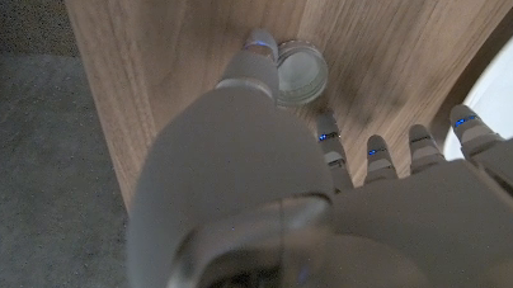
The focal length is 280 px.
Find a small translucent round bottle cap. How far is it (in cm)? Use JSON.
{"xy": [302, 65], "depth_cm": 16.5}
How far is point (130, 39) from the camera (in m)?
0.14
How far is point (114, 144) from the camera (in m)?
0.19
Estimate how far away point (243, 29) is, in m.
0.15
